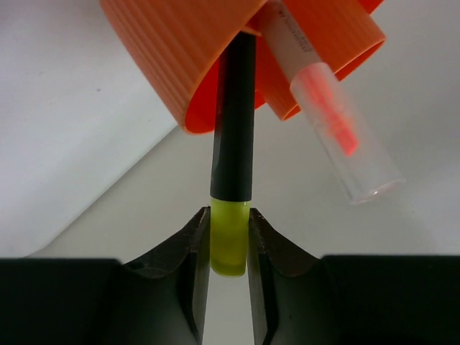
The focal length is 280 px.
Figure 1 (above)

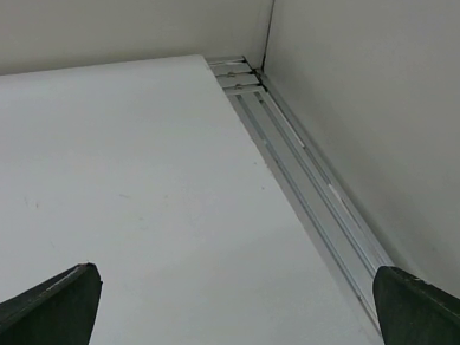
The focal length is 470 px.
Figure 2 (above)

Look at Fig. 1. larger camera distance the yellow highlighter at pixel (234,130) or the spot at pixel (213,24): The yellow highlighter at pixel (234,130).
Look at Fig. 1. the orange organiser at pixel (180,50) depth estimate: 9.8 cm.
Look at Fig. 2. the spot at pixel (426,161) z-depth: 50.5 cm.
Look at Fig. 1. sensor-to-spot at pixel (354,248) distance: 40.6 cm.
